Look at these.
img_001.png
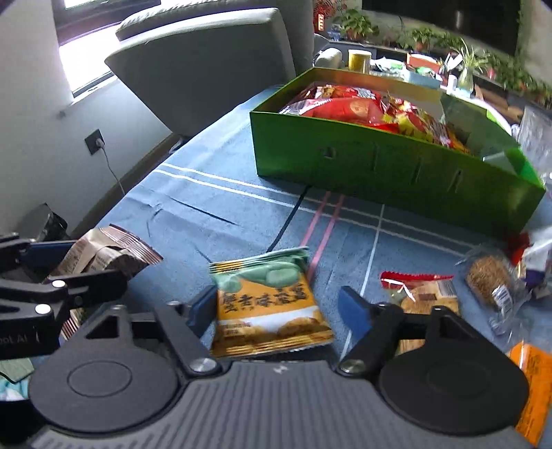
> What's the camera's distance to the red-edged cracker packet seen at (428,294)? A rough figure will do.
129 millimeters
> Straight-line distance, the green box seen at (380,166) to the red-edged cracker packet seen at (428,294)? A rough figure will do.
106 millimeters
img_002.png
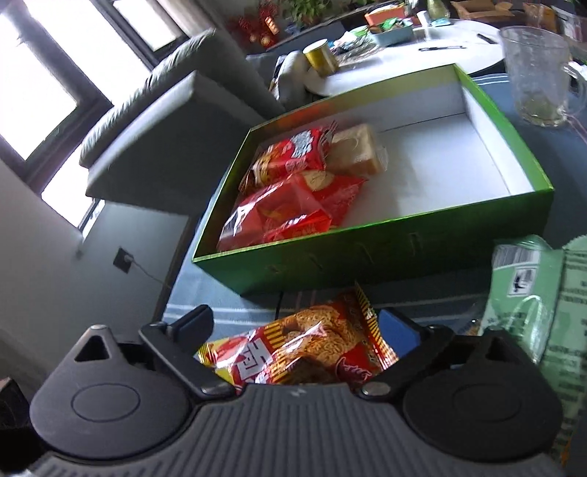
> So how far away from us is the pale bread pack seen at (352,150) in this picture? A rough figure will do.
260 millimeters
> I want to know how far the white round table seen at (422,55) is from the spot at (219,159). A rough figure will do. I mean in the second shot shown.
630 millimeters
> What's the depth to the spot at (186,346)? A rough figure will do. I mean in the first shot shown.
61 millimeters
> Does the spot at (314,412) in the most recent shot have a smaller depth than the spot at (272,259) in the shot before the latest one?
yes
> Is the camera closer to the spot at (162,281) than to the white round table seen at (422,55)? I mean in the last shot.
no
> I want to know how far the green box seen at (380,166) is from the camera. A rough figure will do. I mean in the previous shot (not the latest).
188 millimeters
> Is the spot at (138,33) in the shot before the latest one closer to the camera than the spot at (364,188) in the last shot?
no
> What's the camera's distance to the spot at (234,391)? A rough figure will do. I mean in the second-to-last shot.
47 millimeters
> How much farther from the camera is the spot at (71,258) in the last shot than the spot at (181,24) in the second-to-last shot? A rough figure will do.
327 millimeters
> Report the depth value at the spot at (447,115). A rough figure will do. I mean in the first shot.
192 millimeters
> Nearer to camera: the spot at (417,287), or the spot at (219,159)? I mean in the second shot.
the spot at (417,287)
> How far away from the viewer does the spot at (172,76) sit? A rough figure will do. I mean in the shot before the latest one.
558 millimeters
